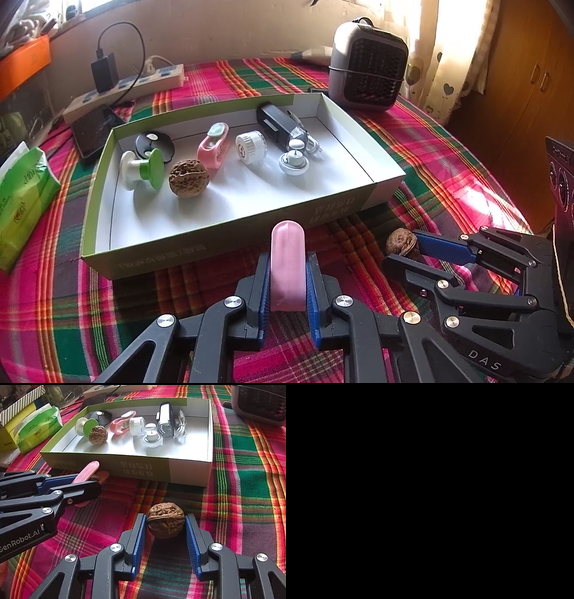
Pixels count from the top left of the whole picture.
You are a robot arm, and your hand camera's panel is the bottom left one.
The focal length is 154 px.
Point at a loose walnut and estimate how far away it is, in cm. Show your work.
Position in the image: (165, 520)
Edge pixels: (147, 527), (184, 514)
Size in the image = sqrt((184 - 147)**2 + (527 - 514)**2) = 39 px
Real size ~ 2.9 cm
Distance from the camera = focal length * real size / size in the image = 154 * 2.9 / 39 = 11.5 cm
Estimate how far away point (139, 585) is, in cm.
9.7
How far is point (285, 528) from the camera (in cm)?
10.8
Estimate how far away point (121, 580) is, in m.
0.065
